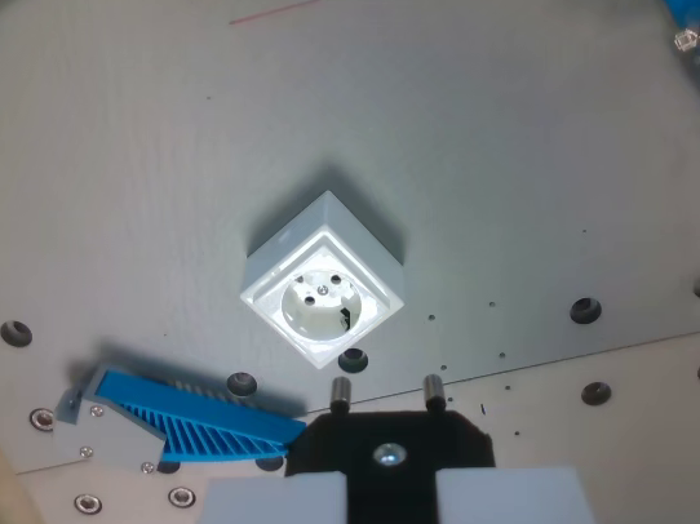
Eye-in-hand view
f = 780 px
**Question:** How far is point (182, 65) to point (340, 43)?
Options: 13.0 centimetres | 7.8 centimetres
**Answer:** 7.8 centimetres

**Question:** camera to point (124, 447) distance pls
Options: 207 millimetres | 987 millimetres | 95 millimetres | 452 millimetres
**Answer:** 452 millimetres

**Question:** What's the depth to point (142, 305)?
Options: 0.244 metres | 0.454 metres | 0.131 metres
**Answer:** 0.454 metres

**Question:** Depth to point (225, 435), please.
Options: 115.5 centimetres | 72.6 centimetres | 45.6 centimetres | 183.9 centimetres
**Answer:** 45.6 centimetres

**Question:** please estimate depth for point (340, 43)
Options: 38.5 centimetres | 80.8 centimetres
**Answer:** 38.5 centimetres

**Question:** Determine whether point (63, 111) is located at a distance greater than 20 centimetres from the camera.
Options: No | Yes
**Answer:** Yes

